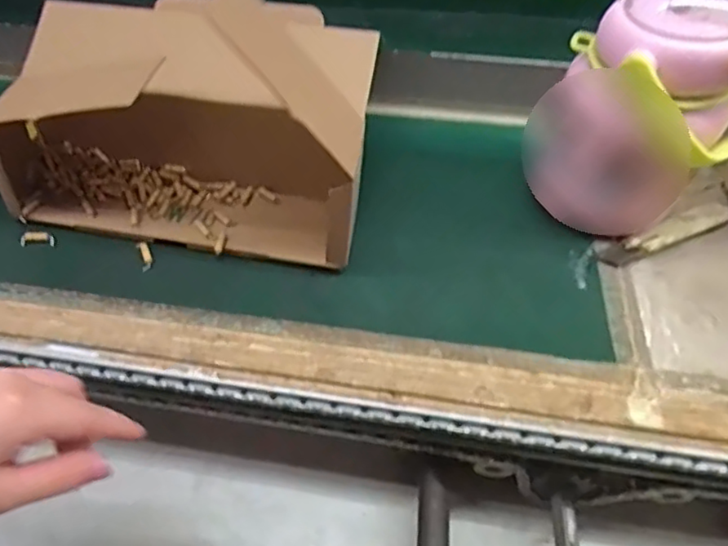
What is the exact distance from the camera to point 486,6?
1.96 m

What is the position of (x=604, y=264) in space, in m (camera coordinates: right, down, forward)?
(0.165, -0.006, 0.472)

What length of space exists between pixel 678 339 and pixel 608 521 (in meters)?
0.14

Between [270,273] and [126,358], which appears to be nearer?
[126,358]

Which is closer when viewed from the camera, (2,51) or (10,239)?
(10,239)

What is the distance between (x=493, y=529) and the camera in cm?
47.5

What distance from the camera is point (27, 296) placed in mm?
422

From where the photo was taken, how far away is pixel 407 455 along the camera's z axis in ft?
1.62

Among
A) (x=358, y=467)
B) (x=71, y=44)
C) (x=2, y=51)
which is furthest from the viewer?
(x=2, y=51)

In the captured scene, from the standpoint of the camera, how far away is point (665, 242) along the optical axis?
18.90 inches

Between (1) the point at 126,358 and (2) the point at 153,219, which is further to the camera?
(2) the point at 153,219

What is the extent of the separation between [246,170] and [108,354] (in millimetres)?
209

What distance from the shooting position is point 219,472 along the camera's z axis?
0.47m

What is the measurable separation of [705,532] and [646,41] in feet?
1.10

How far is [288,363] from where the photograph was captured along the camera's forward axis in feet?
1.33

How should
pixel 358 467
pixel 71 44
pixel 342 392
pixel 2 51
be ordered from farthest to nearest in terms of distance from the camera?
pixel 2 51
pixel 358 467
pixel 71 44
pixel 342 392

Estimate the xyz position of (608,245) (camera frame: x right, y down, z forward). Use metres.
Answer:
(0.171, -0.020, 0.481)

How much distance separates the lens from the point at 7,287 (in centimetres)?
42.3

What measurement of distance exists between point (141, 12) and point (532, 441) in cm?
41.3

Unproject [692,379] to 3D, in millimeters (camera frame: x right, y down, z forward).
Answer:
(197, 65, 421)

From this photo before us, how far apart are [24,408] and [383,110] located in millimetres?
378

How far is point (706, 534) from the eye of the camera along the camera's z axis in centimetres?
48.4

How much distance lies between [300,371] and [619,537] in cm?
25.7
